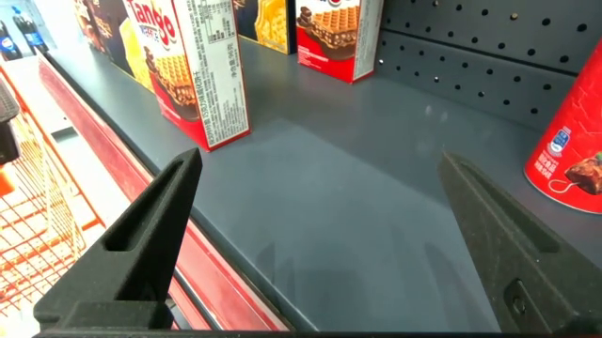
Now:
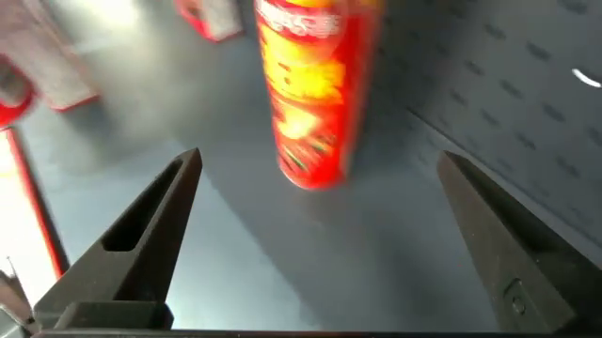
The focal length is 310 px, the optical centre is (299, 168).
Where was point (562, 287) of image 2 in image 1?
on the gripper
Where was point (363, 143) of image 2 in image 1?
hidden
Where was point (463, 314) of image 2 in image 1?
out of view
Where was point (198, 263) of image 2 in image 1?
hidden
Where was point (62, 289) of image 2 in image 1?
on the gripper
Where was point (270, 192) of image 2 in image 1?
[514, 191]
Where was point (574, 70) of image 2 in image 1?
out of view
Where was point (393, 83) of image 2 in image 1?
out of view
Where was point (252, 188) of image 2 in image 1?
hidden
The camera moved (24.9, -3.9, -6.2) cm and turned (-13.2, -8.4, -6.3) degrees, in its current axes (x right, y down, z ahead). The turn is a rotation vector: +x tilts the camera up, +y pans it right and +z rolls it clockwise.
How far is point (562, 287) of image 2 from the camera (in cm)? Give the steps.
Same point in image 1: it moves with the camera, so can't triangulate
Depth ≈ 6.5 cm
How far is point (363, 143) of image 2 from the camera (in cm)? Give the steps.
Same point in image 1: hidden, so can't triangulate
Depth ≈ 32.5 cm
